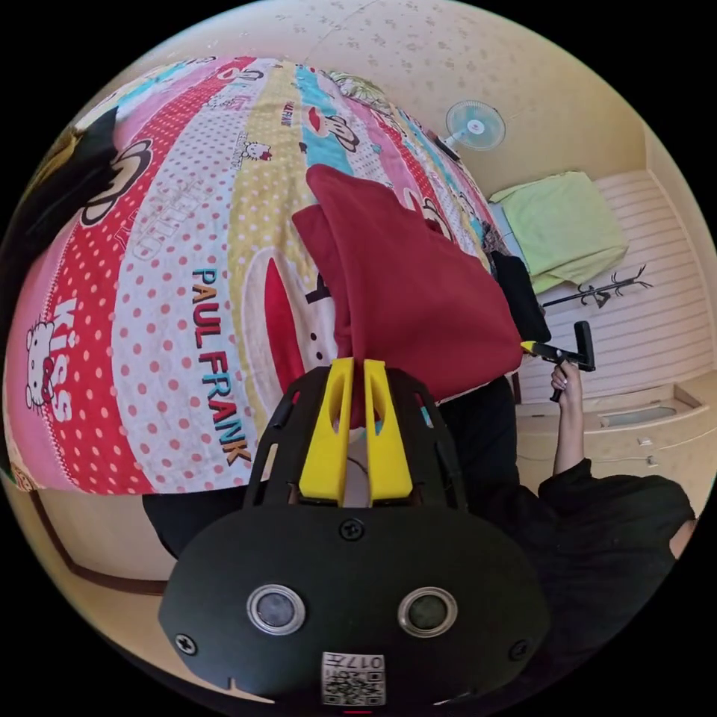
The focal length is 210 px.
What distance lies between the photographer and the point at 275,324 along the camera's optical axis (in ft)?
0.624

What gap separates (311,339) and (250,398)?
86mm

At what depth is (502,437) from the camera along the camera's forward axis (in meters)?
0.485

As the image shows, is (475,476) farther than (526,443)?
No

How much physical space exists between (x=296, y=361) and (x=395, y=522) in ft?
0.574

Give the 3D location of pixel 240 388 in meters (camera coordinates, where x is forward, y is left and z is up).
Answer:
(0.167, 0.106, -0.020)

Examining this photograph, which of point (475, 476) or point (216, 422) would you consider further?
point (475, 476)

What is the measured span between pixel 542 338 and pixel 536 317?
8.8 centimetres

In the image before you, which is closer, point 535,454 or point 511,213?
point 535,454

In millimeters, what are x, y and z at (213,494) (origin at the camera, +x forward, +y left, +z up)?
(153, 146, -126)

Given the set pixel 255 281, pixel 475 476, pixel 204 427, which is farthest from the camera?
pixel 475 476

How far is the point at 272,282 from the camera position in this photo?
19.2 centimetres

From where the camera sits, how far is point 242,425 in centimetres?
16.7

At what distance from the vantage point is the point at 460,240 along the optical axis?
540 mm

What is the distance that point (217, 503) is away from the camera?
0.153 m

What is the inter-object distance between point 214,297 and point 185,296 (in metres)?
0.028

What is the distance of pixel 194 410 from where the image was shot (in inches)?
5.61

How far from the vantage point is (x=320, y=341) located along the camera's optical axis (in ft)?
0.734

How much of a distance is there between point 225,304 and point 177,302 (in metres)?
0.046

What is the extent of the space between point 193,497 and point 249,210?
31.7cm

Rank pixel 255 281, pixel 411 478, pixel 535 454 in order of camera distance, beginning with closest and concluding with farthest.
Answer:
pixel 411 478
pixel 255 281
pixel 535 454

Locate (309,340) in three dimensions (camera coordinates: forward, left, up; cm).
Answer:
(21.5, 5.5, 2.7)

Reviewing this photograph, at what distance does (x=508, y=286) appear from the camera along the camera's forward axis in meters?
0.656
